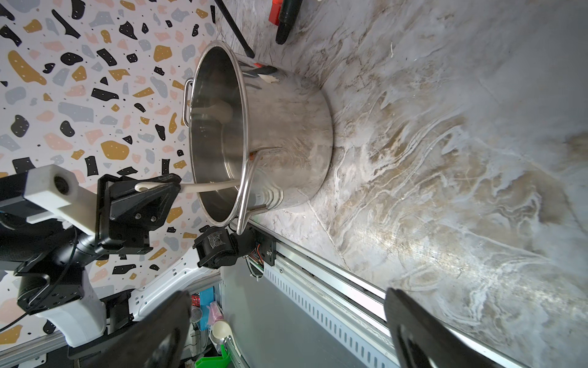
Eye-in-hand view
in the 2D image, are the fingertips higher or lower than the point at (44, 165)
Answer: lower
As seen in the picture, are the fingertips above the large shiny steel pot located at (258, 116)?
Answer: no
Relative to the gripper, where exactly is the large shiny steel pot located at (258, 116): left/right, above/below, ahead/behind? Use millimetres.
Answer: 39 mm left, then 44 mm up, then 188 mm forward
